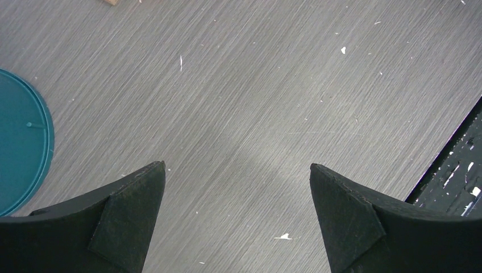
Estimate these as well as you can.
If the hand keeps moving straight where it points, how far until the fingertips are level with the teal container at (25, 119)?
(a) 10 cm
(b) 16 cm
(b) 16 cm
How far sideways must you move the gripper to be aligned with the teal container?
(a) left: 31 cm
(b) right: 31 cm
(a) left: 31 cm
